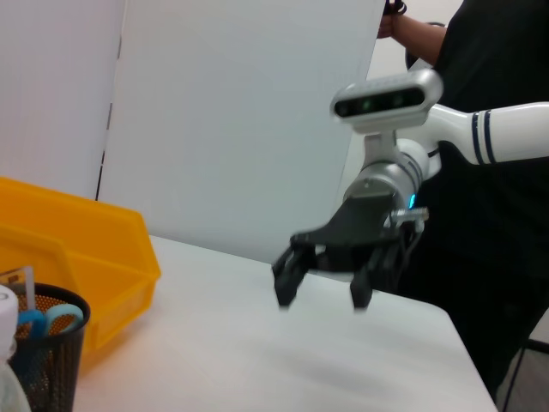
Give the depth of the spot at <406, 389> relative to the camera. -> about 0.551 m
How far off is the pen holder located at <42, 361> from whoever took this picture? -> about 0.310 m
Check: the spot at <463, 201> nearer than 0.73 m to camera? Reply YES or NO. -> NO
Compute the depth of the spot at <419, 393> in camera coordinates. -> about 0.549 m
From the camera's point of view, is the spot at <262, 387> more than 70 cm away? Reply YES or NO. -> NO
